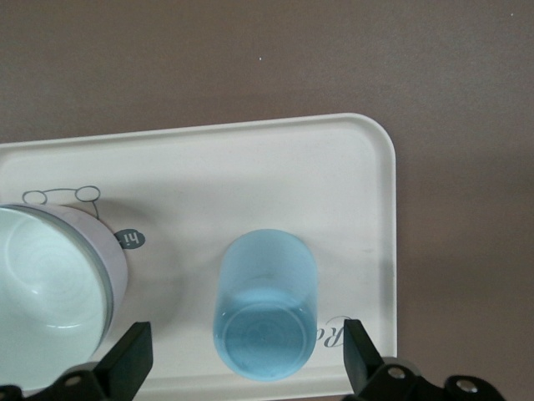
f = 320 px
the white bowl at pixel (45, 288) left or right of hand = left
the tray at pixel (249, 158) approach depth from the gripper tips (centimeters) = 7.6
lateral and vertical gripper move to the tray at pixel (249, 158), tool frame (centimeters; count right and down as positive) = (-0.4, -8.9)
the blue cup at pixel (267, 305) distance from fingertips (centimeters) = 1.5
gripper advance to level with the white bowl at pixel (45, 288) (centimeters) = 7.2
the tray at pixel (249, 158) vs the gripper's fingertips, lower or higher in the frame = higher
